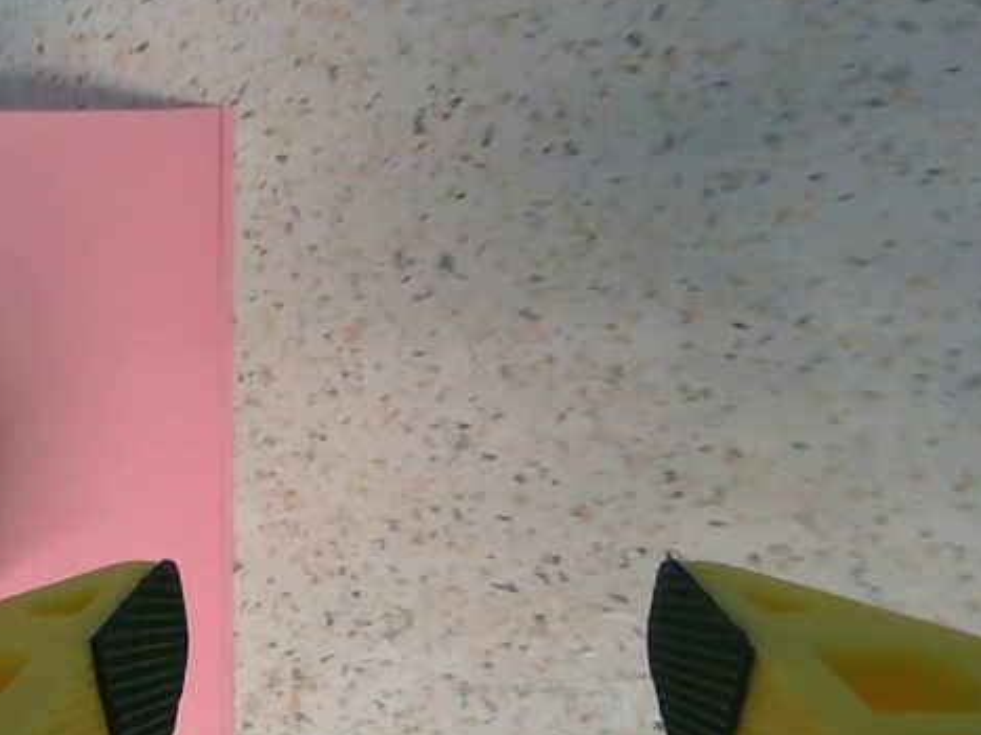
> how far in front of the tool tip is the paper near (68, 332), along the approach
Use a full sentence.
Projected onto the approach axis, the distance from the fingertips to the paper near (68, 332) comes to 4.6 inches.
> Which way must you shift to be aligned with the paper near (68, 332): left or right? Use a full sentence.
To grasp the paper near (68, 332), the jaws have to slide left.
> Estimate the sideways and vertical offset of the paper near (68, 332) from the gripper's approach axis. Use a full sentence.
To line the gripper up with the paper near (68, 332) in its own frame, it should move 3.5 inches left and 1.1 inches down.
